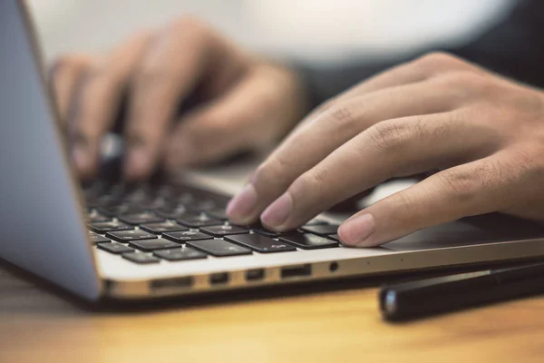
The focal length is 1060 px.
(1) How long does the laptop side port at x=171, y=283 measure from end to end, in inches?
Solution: 0.6 in
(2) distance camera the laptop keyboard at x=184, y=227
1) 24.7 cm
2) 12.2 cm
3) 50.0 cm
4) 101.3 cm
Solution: 3
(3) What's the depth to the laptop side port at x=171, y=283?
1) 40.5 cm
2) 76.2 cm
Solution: 1
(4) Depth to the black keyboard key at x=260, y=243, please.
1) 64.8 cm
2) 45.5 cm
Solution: 2
